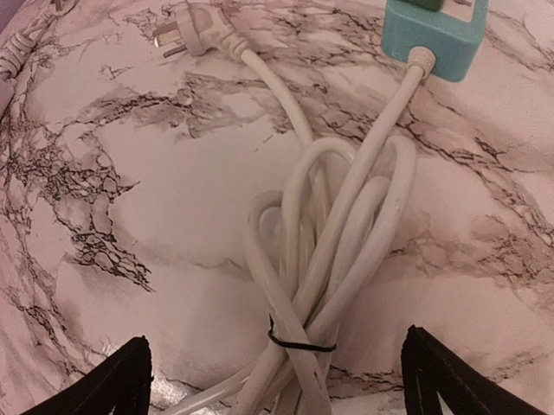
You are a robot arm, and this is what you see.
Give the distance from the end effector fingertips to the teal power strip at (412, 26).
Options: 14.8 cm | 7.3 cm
14.8 cm
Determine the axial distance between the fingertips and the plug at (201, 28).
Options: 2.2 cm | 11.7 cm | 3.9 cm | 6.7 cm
11.7 cm
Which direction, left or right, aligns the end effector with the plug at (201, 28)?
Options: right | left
left
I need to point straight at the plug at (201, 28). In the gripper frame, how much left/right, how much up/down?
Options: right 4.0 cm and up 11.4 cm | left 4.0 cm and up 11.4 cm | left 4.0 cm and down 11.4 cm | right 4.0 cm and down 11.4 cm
left 4.0 cm and up 11.4 cm
